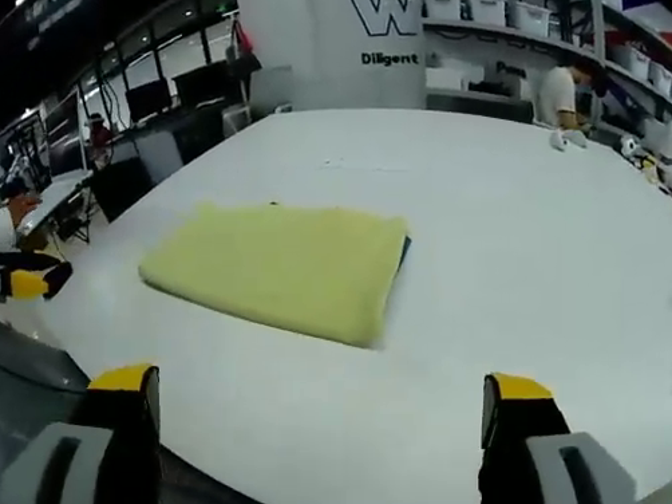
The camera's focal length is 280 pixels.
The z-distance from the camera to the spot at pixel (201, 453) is 18 cm.
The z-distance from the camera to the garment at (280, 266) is 36 cm.
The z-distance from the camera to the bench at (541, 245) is 34 cm.
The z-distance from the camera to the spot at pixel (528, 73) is 179 cm.
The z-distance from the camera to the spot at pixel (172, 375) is 24 cm.
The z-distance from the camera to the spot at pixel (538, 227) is 37 cm.
